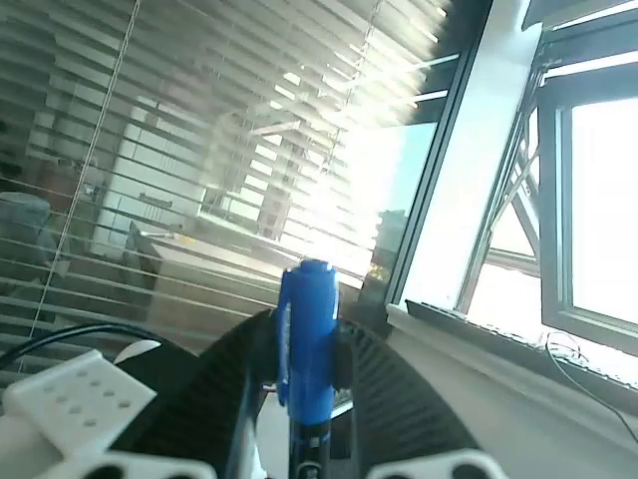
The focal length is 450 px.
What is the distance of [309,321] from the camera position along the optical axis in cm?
11.6

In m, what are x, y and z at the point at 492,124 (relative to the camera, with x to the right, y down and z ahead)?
(0.309, -0.220, 0.857)

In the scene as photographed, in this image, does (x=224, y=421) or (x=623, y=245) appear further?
(x=623, y=245)

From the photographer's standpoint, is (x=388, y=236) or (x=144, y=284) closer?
(x=144, y=284)

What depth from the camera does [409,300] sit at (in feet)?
2.217

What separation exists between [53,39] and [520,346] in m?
0.649

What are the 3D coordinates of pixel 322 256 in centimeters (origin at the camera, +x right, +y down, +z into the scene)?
(-1.3, 2.8, 75.2)

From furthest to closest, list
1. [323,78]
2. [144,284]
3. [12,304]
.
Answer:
[323,78]
[144,284]
[12,304]

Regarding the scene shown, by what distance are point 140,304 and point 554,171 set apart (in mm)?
800

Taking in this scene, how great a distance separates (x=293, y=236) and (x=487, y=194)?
40.7 cm

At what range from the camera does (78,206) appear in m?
0.562

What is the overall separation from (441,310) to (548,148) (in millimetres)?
479

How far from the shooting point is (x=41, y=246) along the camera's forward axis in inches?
21.59

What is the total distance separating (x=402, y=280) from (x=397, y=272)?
0.67 inches

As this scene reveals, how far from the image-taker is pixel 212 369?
101mm

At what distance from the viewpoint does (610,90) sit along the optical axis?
771mm

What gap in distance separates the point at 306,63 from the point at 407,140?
0.229 meters

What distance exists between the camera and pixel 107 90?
0.554 metres

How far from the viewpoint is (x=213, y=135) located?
0.631m

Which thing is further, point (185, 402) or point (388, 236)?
point (388, 236)

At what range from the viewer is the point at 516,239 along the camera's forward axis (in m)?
1.241

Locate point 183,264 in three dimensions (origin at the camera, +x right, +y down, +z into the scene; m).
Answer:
(-0.209, 0.036, 0.643)

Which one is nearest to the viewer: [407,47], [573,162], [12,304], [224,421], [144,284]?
[224,421]
